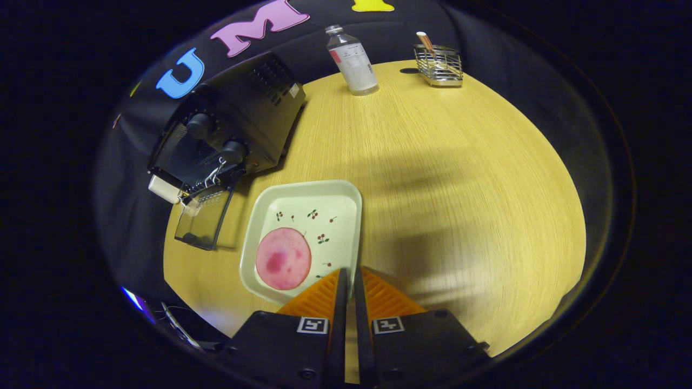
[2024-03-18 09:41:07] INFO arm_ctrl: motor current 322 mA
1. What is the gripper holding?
The gripper doesn't appear to be holding anything, though its tips are right by the edge of the cream tray.
2. The cream tray at (346,194) is how far from the camera? Reply in plain English.
Maybe 18.8 cm.
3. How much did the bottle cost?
Can't tell from a photo
4. Compute the depth of the table at (459,205) in camera coordinates. Reply in plain English.
Its depth is about 14.5 cm.
5. What's the distance to the black toaster oven at (232,124) from the camera position? Reply in plain English.
I'd say 15.6 cm.
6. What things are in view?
Toaster oven, bottle, wire basket, tray, pink disc, letters, table, gripper
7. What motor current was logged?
The logged motor current was 322 mA.
